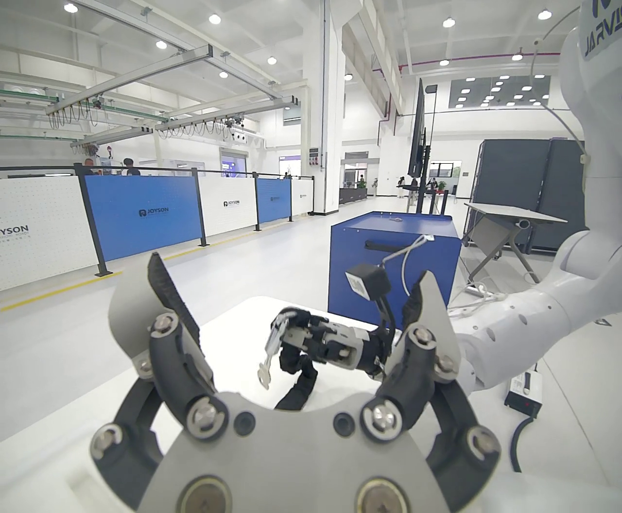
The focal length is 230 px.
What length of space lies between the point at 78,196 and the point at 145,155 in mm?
4156

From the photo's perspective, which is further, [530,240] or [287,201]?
[287,201]

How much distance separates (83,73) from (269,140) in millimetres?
4060

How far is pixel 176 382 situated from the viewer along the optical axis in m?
0.068

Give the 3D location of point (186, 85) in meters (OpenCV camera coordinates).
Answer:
(-2.643, -4.151, 5.276)

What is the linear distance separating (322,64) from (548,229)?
486.4cm

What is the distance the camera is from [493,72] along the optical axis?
16.080 feet

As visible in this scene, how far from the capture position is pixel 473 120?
5.299 metres

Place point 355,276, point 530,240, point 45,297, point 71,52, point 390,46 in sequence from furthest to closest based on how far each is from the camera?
point 390,46
point 71,52
point 530,240
point 45,297
point 355,276

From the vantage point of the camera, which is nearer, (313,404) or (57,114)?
(313,404)

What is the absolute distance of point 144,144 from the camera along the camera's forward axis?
554.1cm

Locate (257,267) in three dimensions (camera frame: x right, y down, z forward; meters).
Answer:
(-0.482, 0.087, 2.777)

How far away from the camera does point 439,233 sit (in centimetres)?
72.6

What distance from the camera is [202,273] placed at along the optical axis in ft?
8.648

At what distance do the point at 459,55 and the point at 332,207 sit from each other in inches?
187.46

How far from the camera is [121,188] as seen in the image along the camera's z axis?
264.2cm

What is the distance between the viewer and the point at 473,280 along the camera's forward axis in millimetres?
2408

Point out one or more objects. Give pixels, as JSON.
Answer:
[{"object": "small silver key", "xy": [263, 373]}]
